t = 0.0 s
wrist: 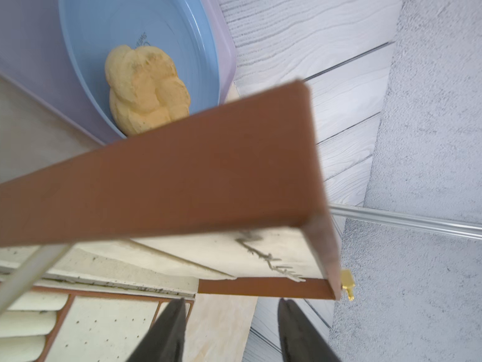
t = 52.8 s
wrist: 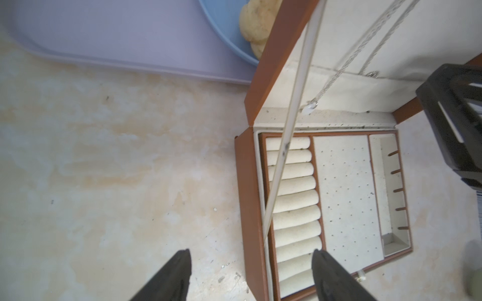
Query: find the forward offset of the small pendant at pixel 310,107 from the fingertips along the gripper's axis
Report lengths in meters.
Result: 0.112
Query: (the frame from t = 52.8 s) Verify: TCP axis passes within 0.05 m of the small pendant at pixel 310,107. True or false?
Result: False
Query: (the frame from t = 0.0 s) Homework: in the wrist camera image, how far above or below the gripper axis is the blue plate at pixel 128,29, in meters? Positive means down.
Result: -0.126
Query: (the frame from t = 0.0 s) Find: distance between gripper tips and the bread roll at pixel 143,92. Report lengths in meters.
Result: 0.180
